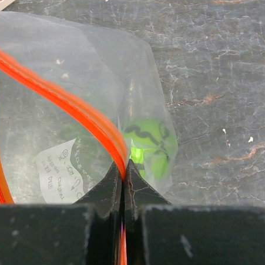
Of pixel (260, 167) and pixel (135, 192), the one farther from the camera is pixel (260, 167).
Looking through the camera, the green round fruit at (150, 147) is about 351 mm away.
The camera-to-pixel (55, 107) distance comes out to 348 mm.
